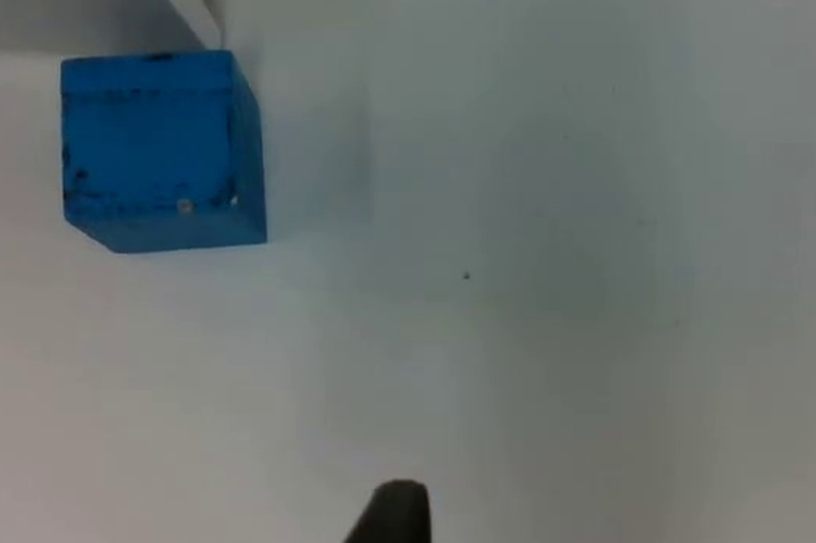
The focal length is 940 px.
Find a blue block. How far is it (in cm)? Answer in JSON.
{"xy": [163, 150], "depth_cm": 27.9}
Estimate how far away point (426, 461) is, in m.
0.315
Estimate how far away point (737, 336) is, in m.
0.327
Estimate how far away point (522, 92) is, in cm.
33.9
